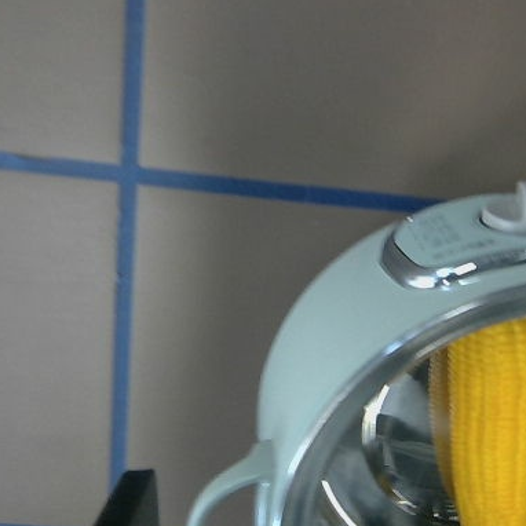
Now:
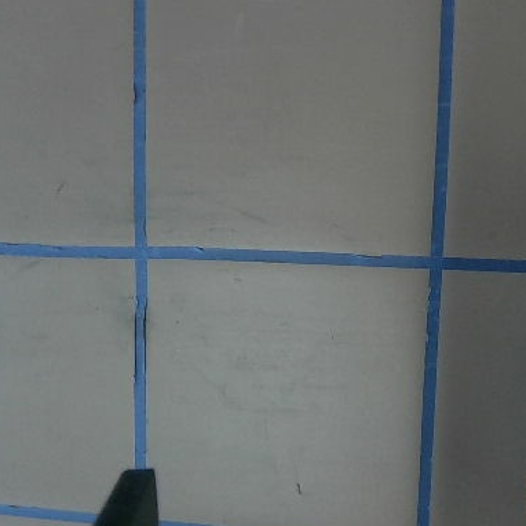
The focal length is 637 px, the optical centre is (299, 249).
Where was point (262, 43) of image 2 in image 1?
out of view
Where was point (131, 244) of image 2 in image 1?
out of view
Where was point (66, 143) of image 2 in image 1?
out of view
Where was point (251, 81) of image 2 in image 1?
out of view
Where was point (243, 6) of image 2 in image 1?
out of view
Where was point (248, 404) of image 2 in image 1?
out of view
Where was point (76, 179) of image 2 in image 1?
out of view
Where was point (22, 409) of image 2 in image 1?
out of view
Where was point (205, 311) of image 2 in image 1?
out of view
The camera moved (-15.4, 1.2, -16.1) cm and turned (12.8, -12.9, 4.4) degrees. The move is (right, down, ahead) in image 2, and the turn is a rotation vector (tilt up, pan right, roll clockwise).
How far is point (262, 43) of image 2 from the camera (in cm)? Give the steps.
Same point in image 1: out of view, so can't triangulate
Estimated depth ≈ 50.0 cm
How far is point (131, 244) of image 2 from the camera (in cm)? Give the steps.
Same point in image 1: out of view, so can't triangulate
Estimated depth ≈ 53.1 cm
